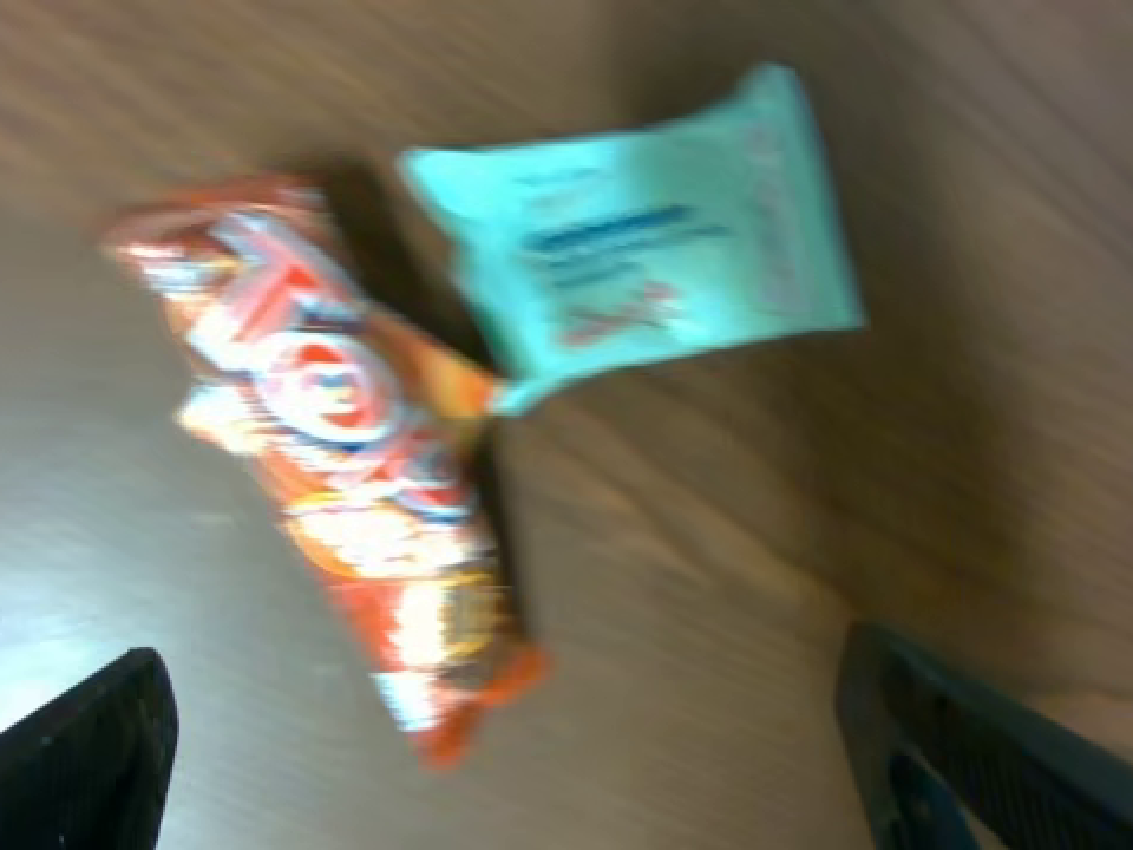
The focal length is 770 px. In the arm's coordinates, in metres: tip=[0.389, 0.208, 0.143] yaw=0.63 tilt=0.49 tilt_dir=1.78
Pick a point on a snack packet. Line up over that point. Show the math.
Snack packet: at (333, 397)
Spot straight below the gripper: (397, 560)
Gap right in the image ≈ -0.016 m
Gap up in the image ≈ 0.043 m
Image right, in the arm's axes = (cos(yaw), sin(yaw)) = (cos(0.63), sin(0.63)) = (0.808, 0.589)
Image up, in the arm's axes = (-sin(yaw), cos(yaw)) = (-0.589, 0.808)
Move = gap right × image right + gap up × image up = -0.016 × (0.808, 0.589) + 0.043 × (-0.589, 0.808) = (-0.038, 0.025) m
Target = tip + move = (0.389, 0.208) + (-0.038, 0.025) = (0.351, 0.233) m
Distance to move = √((-0.038)² + 0.025²) = 0.045 m
Lined up already (within 0.02 m)? 0.045 ≥ 0.02, so no
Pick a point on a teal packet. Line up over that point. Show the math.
Teal packet: at (647, 237)
Spot straight below the gripper: (397, 560)
Gap right in the image ≈ 0.074 m
Gap up in the image ≈ 0.092 m
Image right, in the arm's axes = (cos(yaw), sin(yaw)) = (cos(0.63), sin(0.63)) = (0.808, 0.589)
Image up, in the arm's axes = (-sin(yaw), cos(yaw)) = (-0.589, 0.808)
Move = gap right × image right + gap up × image up = 0.074 × (0.808, 0.589) + 0.092 × (-0.589, 0.808) = (0.006, 0.118) m
Target = tip + move = (0.389, 0.208) + (0.006, 0.118) = (0.395, 0.326) m
Distance to move = √(0.006² + 0.118²) = 0.118 m
Lined up already (within 0.02 m)? 0.118 ≥ 0.02, so no
